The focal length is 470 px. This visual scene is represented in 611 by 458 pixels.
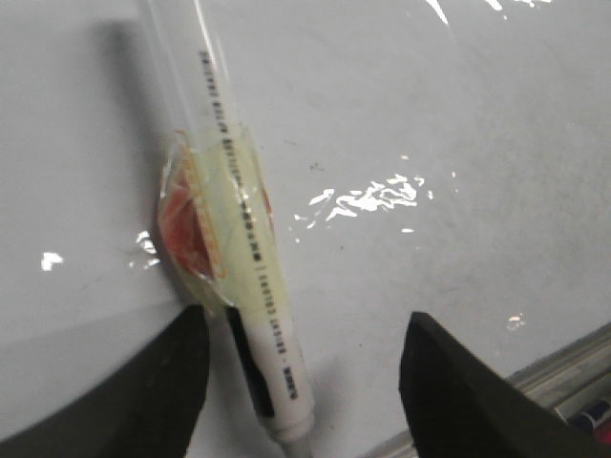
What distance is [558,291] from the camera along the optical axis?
225 millimetres

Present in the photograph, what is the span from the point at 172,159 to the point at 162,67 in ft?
0.081

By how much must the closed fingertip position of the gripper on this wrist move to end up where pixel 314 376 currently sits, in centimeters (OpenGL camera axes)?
(0.3, -2.3, -4.4)

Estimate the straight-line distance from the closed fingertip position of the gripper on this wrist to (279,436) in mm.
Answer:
31

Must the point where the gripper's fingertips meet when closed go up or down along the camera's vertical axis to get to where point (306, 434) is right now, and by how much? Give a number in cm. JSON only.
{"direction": "down", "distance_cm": 3.2}

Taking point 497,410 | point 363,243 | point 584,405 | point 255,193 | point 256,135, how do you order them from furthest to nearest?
point 584,405, point 363,243, point 256,135, point 255,193, point 497,410

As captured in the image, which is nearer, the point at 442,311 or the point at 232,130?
the point at 232,130

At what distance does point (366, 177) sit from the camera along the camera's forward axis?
0.553 ft

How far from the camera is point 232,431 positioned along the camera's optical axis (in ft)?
0.465

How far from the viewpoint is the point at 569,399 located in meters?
0.212

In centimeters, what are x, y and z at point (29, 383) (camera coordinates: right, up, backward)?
(-7.0, -4.4, -11.9)

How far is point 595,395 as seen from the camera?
22.1 cm

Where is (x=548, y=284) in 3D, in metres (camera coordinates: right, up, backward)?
(0.113, -0.035, -0.221)

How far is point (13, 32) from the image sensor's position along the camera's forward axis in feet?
0.380

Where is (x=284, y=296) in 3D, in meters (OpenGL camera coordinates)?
(-0.006, -0.023, -0.125)

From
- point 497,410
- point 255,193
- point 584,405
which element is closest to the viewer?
point 497,410

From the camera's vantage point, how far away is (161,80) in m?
0.130

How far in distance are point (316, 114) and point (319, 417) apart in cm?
10.3

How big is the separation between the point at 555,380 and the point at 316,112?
16.1 centimetres

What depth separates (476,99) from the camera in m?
0.195

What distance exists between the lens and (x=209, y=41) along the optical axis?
0.131 m

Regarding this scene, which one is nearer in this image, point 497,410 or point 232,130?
point 497,410

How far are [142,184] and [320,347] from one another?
0.080m

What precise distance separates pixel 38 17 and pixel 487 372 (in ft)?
0.427

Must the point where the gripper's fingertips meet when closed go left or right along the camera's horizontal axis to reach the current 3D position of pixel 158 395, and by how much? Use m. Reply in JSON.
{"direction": "left", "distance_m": 0.024}

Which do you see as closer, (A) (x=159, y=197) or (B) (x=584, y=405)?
(A) (x=159, y=197)

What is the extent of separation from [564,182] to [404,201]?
0.327 ft
